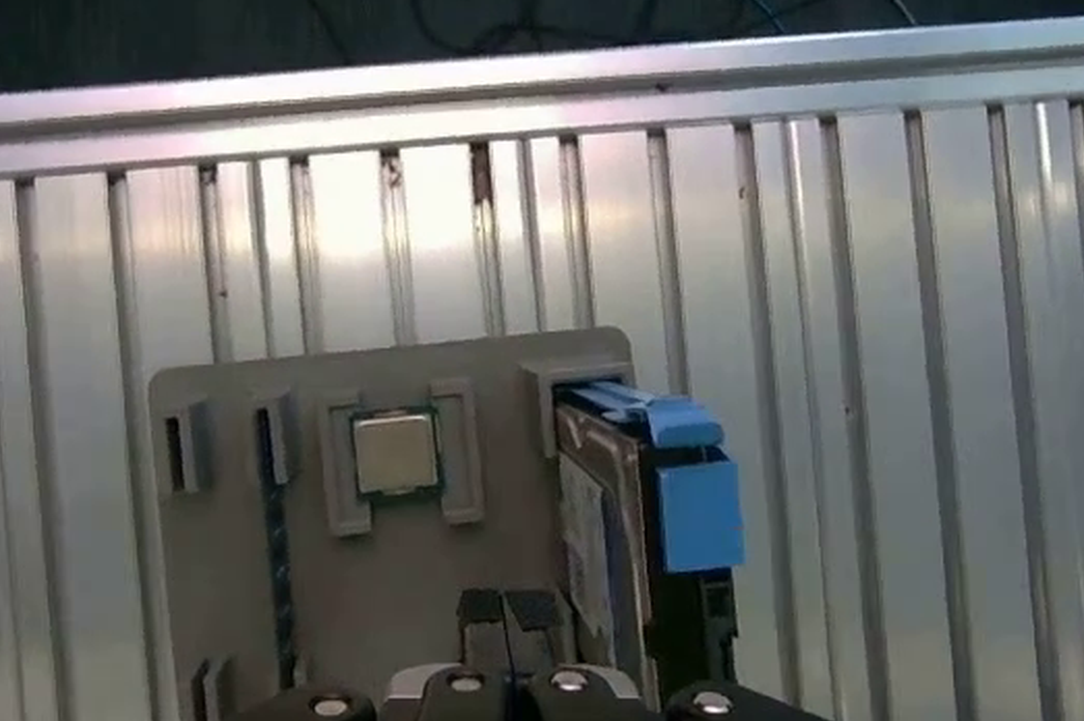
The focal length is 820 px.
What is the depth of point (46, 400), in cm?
35.8
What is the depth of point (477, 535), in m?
0.35
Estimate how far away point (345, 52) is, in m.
1.22
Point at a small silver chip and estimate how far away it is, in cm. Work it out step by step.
Position in the image: (394, 442)
Edge pixels: (393, 412), (398, 493)
Span in pixels = √((398 - 393)² + (493 - 412)²) = 81 px
Actual span ≈ 3.3 cm
Depth = focal length × actual span / span in pixels = 820 × 3.3 / 81 = 33.4 cm
